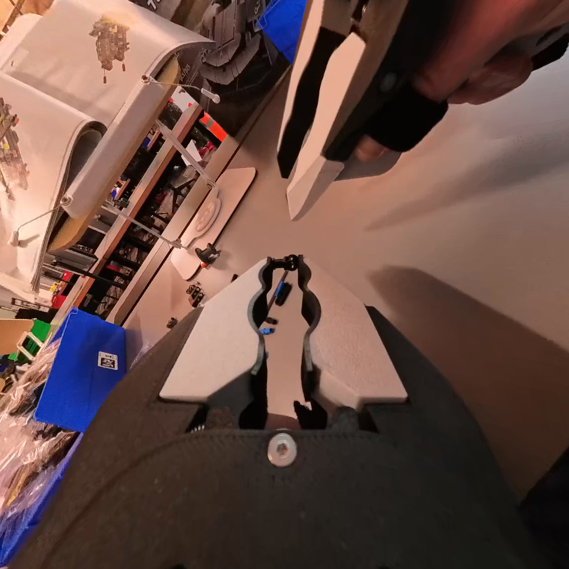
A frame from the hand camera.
> closest to cam between the spot at (76, 386) and the spot at (367, 287)?
spot at (367, 287)
> Find the depth of the instruction booklet near (77, 77). (in mm) A rough figure will do.
325
> Please identify which of the spot at (460, 230) and the spot at (414, 88) is nearest the camera.
spot at (414, 88)
